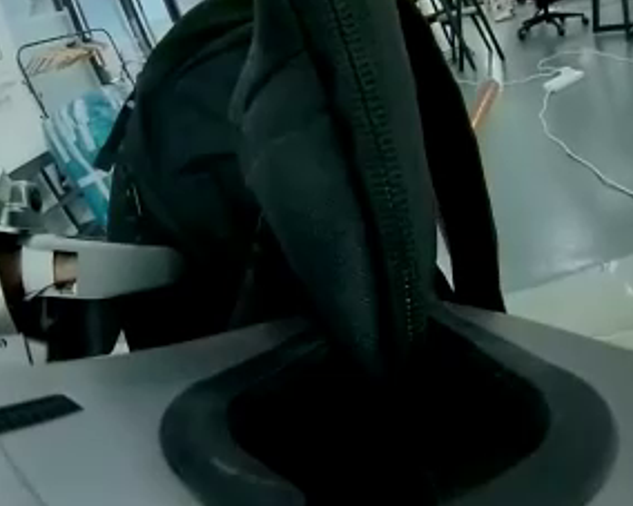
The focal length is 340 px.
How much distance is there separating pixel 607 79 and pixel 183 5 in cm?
495.7

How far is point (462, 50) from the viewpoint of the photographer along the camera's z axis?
6.240 ft

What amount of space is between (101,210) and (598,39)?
11.279ft

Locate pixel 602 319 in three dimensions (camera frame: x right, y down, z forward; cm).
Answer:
(71.7, 23.3, 71.2)

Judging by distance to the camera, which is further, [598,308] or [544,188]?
[544,188]

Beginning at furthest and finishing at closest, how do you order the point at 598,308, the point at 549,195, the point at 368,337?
the point at 549,195 > the point at 598,308 > the point at 368,337

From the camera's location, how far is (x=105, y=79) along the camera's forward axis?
2.753 metres

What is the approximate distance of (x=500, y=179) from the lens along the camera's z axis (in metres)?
1.047

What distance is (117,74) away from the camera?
282.4 cm

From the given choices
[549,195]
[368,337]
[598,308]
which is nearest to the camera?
[368,337]

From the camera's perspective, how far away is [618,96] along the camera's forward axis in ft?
3.130

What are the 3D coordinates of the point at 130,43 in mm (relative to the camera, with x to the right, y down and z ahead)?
(-2158, -2064, 3060)

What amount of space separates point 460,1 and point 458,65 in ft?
1.690

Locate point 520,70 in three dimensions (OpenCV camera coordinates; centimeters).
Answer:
(128.3, -110.1, 162.6)

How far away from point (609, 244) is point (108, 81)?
380.4 centimetres

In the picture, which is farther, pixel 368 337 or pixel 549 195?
pixel 549 195

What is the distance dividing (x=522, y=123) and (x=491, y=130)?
5.81 inches

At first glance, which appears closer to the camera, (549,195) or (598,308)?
(598,308)

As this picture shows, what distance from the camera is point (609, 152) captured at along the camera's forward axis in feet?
2.683

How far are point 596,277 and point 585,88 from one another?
3.779 feet

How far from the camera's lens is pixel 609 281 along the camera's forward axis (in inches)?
25.20

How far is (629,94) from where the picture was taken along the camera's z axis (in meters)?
0.920

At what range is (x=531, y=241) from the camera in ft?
2.650
